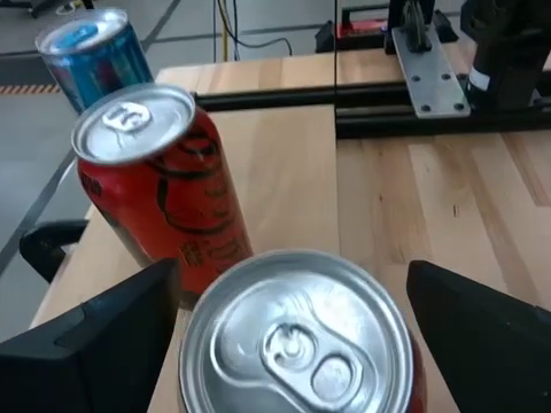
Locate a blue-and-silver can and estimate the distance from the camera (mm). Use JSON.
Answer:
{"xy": [96, 52], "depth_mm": 192}

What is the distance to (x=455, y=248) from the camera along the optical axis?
0.953 ft

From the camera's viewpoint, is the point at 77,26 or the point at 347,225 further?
the point at 347,225

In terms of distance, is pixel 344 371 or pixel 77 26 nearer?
pixel 344 371

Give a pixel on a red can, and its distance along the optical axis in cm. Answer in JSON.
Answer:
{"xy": [167, 188], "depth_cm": 15.0}

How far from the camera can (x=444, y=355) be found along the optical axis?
90 mm

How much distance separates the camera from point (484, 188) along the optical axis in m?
0.33

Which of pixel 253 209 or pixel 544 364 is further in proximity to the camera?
pixel 253 209

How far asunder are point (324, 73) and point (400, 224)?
0.25 m

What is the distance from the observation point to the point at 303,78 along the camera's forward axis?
0.47 metres

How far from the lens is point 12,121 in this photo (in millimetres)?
2146

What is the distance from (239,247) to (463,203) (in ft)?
0.69

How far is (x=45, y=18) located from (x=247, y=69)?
3.61 m

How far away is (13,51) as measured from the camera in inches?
110.52

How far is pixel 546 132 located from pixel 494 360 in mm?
372

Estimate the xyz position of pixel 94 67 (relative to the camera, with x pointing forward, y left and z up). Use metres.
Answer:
(0.194, 0.096, 0.074)

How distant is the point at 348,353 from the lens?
82 mm

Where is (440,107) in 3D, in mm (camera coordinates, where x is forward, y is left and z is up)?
(368, -160, 97)

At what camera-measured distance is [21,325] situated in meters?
1.22
